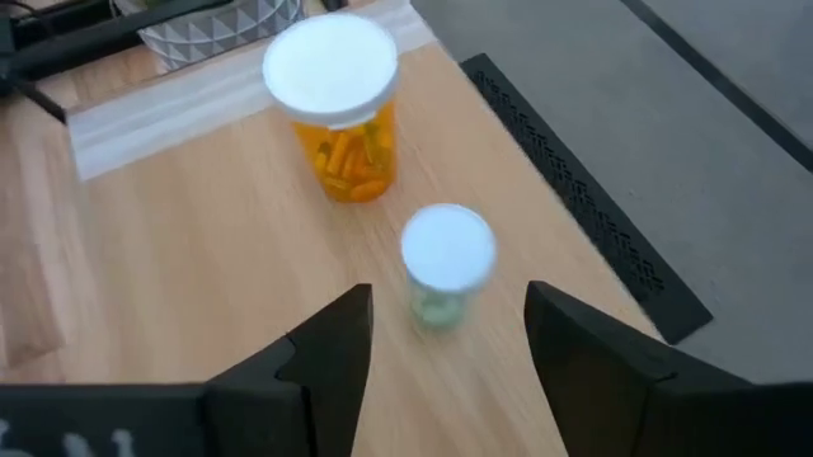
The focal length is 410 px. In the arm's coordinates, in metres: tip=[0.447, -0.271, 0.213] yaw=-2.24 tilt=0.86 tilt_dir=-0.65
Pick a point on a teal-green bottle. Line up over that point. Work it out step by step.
Teal-green bottle: at (443, 269)
Spot straight below the gripper: (454, 298)
Error right in the picture ≈ -0.003 m
Error up in the picture ≈ 0.007 m
Picture right, in the arm's axes = (cos(yaw), sin(yaw)) = (cos(-2.24), sin(-2.24)) = (-0.620, -0.784)
Picture up, in the arm's axes = (-sin(yaw), cos(yaw)) = (0.784, -0.620)
Move = error right × picture right + error up × picture up = -0.003 × (-0.620, -0.784) + 0.007 × (0.784, -0.620) = (0.007, -0.002) m
Target = tip + move = (0.447, -0.271) + (0.007, -0.002) = (0.454, -0.273) m
Distance to move = √(0.007² + (-0.002)²) = 0.007 m
Lined up already (within 0.02 m)? 0.007 < 0.02, so yes
